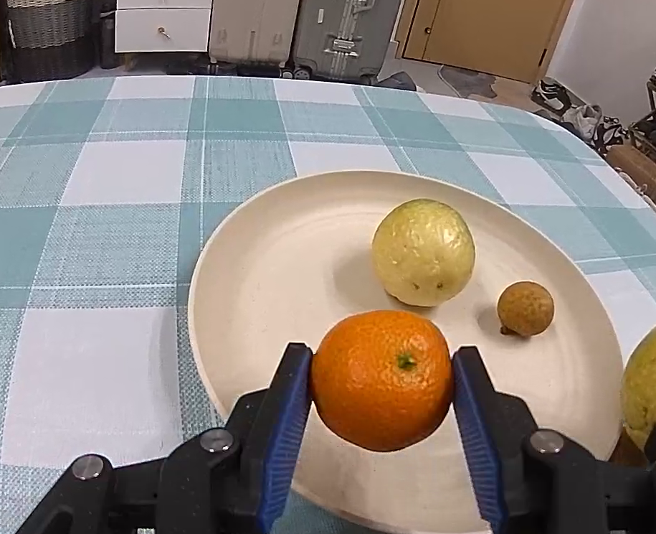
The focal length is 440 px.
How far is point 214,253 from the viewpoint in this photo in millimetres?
213

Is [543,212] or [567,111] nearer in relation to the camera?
[543,212]

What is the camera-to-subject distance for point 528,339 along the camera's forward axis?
23.5 cm

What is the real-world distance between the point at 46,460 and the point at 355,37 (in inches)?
63.51

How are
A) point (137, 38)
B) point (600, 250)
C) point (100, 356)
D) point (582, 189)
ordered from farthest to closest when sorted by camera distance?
point (137, 38)
point (582, 189)
point (600, 250)
point (100, 356)

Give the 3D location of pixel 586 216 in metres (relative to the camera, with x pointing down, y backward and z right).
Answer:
(-0.044, -0.348, 0.233)

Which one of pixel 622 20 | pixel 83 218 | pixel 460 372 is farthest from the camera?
pixel 622 20

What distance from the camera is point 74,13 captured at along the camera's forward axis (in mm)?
1260

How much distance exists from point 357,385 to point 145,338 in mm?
135

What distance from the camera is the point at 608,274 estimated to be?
293 mm

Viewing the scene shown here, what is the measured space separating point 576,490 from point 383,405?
0.192 ft

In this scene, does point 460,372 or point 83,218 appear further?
point 83,218

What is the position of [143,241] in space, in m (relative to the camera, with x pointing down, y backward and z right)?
(-0.014, -0.251, -0.112)

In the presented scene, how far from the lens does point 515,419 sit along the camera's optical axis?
3.34 inches

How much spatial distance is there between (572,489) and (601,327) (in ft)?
0.645

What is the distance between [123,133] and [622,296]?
414 millimetres

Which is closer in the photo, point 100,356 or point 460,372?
point 460,372

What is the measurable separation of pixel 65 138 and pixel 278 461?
13.03 inches

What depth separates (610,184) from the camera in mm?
419

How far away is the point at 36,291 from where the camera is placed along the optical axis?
20.5cm

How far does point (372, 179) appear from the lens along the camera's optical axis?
28.6 centimetres

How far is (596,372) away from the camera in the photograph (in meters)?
0.206

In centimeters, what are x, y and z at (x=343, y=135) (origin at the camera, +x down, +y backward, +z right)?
(-11.4, -37.2, 1.2)
